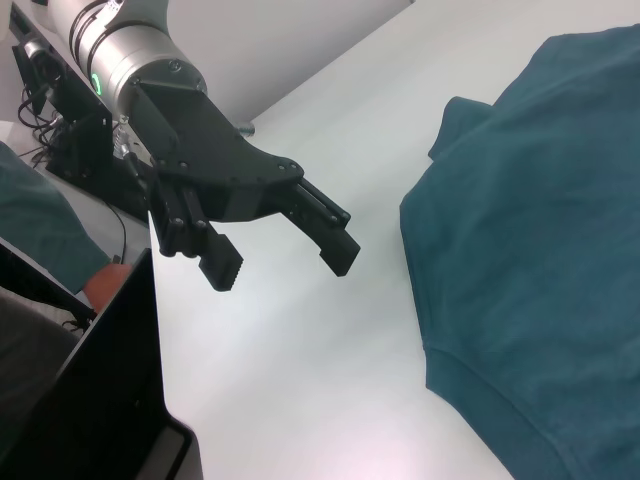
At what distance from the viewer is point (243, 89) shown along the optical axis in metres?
0.774

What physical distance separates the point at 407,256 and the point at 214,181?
169 mm

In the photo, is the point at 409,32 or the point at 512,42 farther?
the point at 409,32

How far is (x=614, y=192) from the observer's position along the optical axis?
0.365 meters

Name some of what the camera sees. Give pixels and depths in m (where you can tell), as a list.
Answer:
- black panel (89, 399)
- shirt (539, 251): 0.366 m

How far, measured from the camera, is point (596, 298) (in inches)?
12.74

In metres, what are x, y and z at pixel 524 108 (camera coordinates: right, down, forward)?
(0.146, -0.099, 0.449)

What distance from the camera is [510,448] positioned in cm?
29.3

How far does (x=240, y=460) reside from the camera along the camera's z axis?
0.383 m

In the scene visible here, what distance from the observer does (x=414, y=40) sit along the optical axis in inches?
26.43

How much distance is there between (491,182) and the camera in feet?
1.380

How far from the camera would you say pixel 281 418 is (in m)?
0.388

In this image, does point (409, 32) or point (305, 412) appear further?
point (409, 32)

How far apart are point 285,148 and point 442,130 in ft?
0.737

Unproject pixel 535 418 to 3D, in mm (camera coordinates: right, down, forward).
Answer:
(101, 85, 296)

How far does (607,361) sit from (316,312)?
205 millimetres

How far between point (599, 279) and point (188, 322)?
0.338 meters

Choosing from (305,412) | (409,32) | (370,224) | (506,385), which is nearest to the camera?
(506,385)
